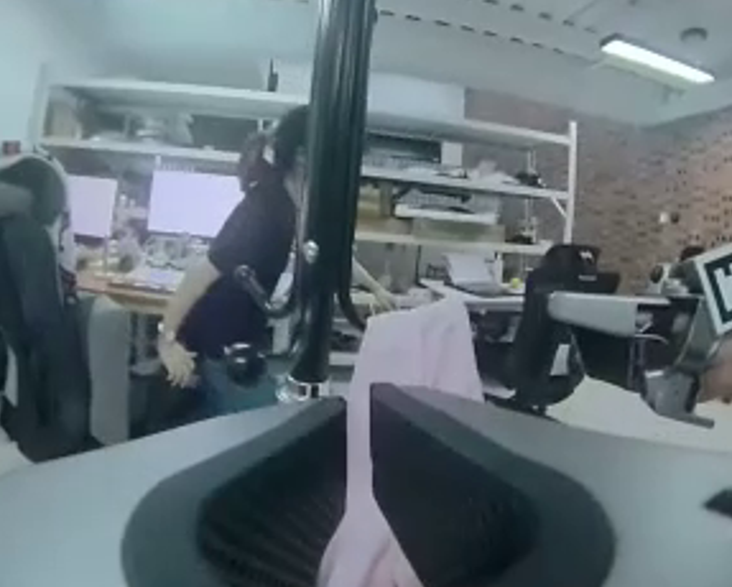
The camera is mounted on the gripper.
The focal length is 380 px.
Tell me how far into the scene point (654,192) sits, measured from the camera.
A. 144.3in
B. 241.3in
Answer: A. 144.3in
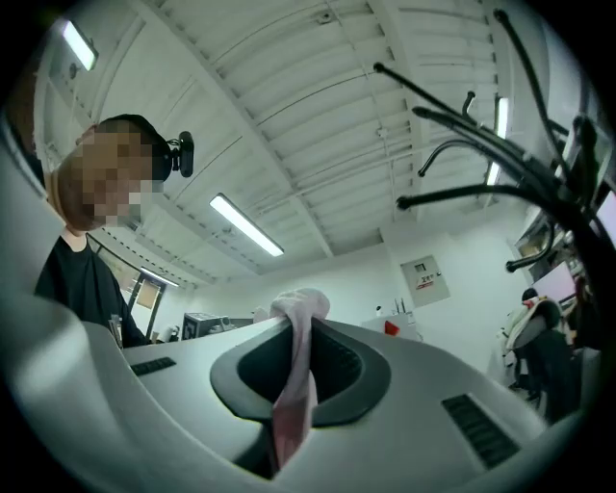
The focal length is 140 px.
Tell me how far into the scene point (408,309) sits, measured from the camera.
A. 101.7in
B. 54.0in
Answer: B. 54.0in
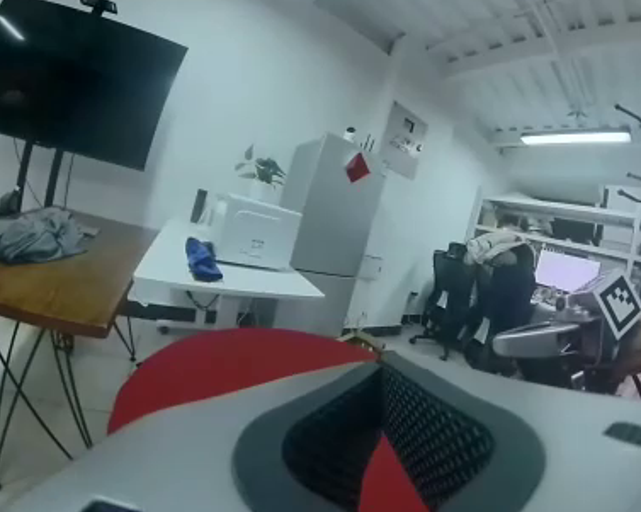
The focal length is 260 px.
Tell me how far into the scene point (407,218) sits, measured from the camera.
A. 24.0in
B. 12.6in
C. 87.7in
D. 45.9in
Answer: C. 87.7in
